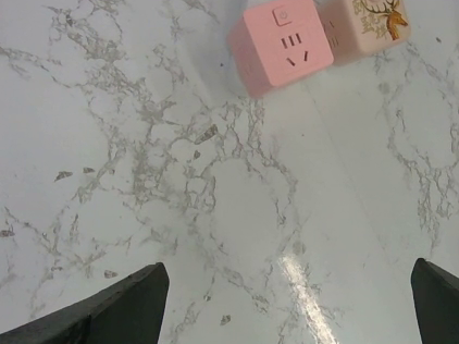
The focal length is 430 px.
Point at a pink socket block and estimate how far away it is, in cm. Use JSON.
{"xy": [278, 45], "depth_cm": 32.1}
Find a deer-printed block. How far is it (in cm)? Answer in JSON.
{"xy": [363, 17], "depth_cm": 34.4}
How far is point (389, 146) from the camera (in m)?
0.44
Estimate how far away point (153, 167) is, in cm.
37.5
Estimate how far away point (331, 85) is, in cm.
43.3
